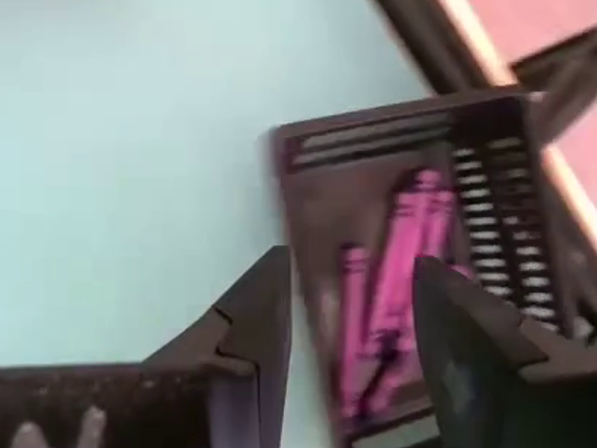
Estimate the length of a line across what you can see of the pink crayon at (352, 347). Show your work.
Real span: about 7.9 cm
Opposite edges: (350, 416), (356, 247)
Apparent span = sqrt((356 - 350)^2 + (416 - 247)^2) = 169 px
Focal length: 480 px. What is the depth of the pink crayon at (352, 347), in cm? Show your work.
Depth = focal length * real span / apparent span = 480 * 7.9 / 169 = 22.4 cm
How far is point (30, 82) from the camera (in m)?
0.205
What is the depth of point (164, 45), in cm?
22.2
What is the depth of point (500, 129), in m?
0.209
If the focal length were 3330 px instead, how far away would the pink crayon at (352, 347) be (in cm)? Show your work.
Depth = focal length * real span / apparent span = 3330 * 7.9 / 169 = 155.7 cm
